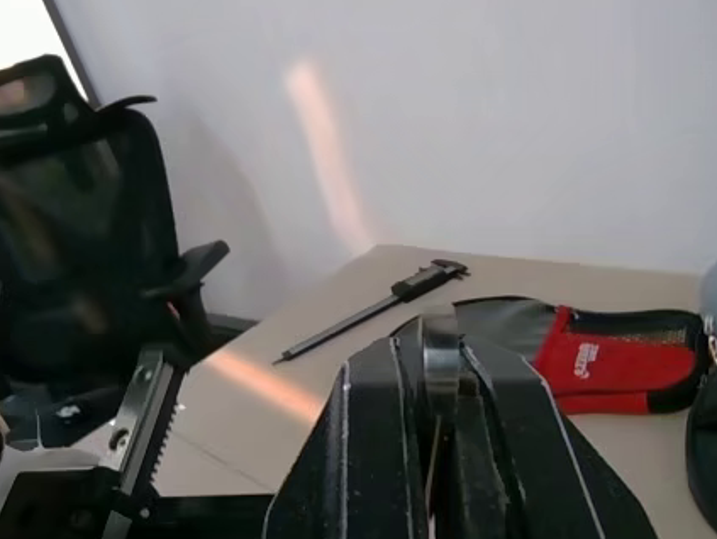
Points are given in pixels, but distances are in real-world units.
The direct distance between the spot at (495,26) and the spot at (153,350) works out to 77.9 centimetres.
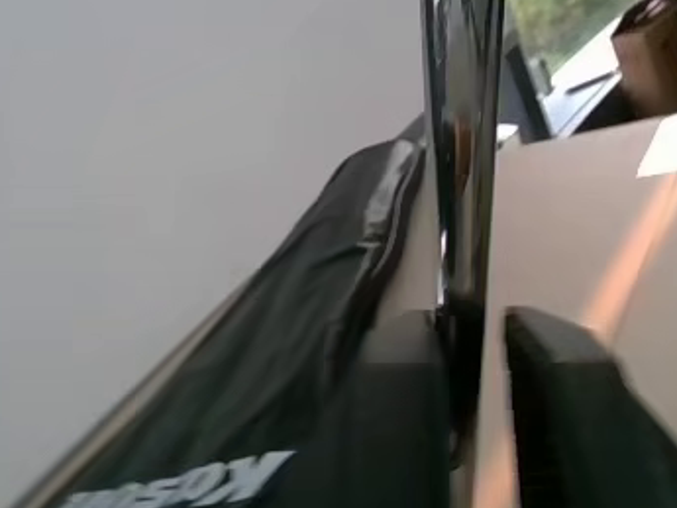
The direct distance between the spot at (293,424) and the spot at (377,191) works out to 31.0 centimetres.
